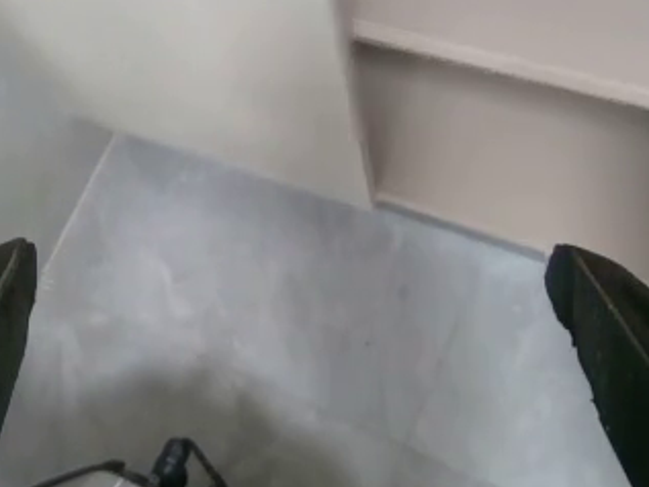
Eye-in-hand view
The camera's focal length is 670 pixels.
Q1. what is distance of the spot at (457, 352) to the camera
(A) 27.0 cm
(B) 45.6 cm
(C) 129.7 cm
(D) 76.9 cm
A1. D

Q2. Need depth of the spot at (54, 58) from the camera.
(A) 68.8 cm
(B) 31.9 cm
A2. A

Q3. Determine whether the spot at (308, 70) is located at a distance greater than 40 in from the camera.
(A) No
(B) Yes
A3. A

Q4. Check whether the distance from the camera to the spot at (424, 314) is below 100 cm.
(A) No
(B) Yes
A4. B

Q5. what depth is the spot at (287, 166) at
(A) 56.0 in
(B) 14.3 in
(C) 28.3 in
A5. C

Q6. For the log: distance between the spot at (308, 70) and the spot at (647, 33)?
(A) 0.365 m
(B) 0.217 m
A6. B

